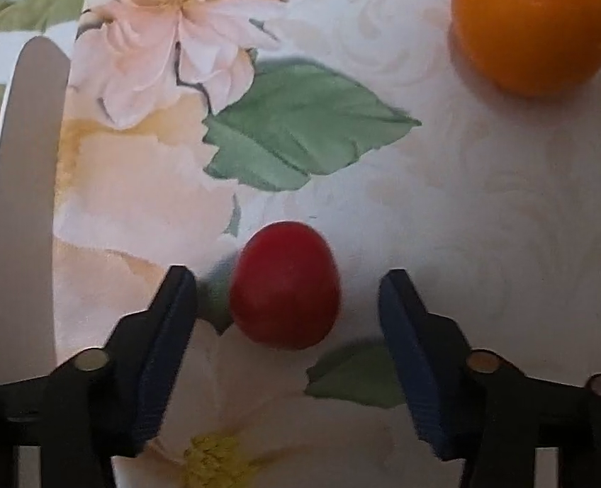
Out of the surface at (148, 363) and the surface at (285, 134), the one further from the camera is the surface at (285, 134).
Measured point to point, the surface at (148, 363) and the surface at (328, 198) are 7.8 centimetres apart.
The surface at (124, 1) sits 15.6 centimetres from the camera.
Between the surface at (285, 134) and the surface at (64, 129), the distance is 8.3 centimetres.
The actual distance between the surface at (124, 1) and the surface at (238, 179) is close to 10.0 centimetres.
